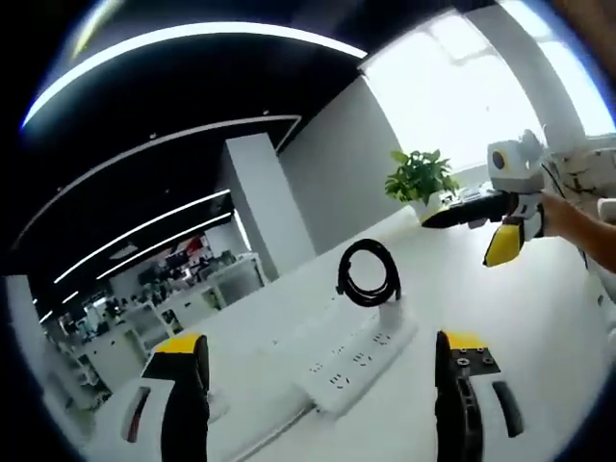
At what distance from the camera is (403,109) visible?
5.970 ft

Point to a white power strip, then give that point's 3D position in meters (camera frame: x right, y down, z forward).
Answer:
[356,357], at (0.056, 0.160, 0.248)

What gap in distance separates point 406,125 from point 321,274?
6.930ft

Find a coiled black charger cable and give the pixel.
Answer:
[369, 272]

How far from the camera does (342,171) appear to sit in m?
2.668

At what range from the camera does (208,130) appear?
2257 mm

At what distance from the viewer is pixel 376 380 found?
218mm

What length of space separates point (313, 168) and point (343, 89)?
4.279 feet

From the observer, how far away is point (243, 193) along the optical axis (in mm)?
2680

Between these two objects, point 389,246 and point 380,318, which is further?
point 389,246

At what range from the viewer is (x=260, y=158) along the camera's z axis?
2.751m

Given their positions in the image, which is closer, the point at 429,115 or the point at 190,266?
the point at 429,115

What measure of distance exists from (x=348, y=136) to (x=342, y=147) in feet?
0.644

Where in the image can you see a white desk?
[539, 319]

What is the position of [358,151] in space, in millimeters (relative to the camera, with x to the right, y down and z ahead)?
(534, -1159, 2380)

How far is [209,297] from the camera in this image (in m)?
1.940

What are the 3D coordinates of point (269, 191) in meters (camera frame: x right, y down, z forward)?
(-0.688, -0.743, 2.826)

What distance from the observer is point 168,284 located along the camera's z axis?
3435 millimetres

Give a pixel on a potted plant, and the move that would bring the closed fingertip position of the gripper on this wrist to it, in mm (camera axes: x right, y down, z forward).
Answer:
(422,177), offset (464, -335, 652)

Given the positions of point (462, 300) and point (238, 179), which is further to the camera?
point (238, 179)

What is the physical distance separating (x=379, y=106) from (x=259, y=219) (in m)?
2.169
